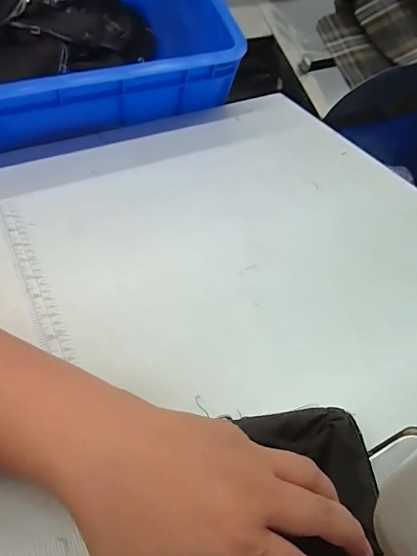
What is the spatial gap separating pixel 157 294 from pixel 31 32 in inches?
14.63

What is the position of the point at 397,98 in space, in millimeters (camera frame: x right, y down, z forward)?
(391, -370, 841)

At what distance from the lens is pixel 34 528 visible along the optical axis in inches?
9.26

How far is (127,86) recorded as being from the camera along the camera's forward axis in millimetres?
526

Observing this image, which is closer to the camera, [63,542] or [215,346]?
[63,542]

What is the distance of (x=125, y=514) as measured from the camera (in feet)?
0.583

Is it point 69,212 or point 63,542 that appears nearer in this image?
point 63,542

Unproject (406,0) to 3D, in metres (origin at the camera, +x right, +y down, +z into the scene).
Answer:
(0.443, -0.618, 0.922)

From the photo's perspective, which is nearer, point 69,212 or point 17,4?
point 69,212

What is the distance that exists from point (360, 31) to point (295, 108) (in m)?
0.450

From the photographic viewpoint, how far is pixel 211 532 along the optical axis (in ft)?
0.568

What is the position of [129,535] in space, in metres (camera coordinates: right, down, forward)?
(-0.036, 0.116, 0.176)

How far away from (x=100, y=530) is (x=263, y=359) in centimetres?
36.5

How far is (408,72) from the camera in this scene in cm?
76.1

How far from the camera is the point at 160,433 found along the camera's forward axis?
0.651 ft

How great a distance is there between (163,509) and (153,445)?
0.092 feet

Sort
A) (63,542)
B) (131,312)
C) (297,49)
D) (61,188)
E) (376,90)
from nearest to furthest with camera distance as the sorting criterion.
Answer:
(63,542), (61,188), (131,312), (376,90), (297,49)

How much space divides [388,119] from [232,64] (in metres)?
0.508

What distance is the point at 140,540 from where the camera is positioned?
175 mm

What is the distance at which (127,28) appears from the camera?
764mm

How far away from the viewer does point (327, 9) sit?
2.970ft

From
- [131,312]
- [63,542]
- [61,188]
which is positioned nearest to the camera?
[63,542]

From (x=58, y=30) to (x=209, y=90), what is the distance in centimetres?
20.9
